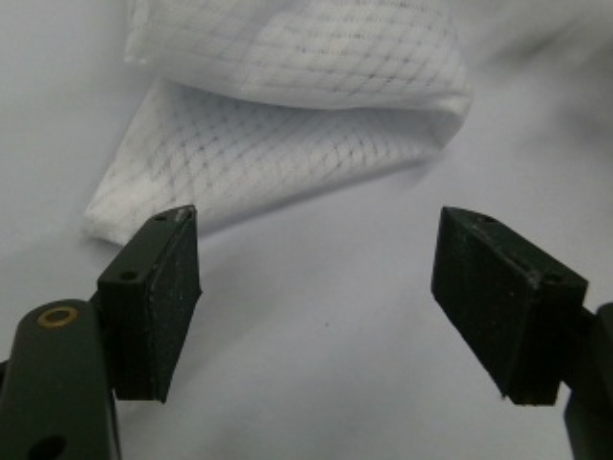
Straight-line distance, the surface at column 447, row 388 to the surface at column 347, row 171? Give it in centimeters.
8.4
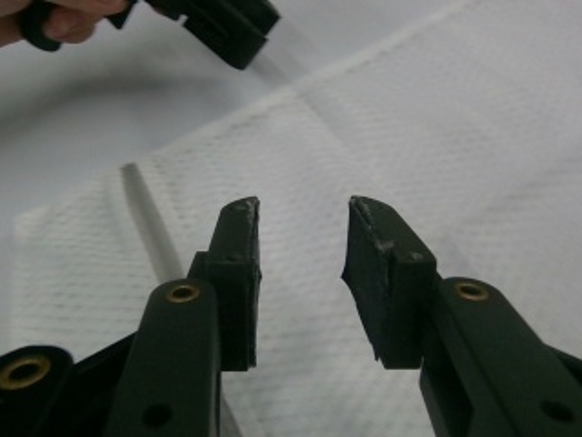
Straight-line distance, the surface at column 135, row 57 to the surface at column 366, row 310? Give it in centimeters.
29.5
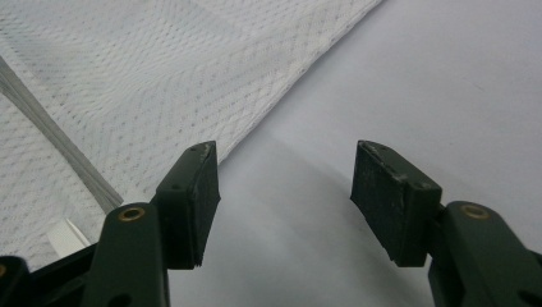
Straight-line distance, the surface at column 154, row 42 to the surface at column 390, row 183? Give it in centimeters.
18.5
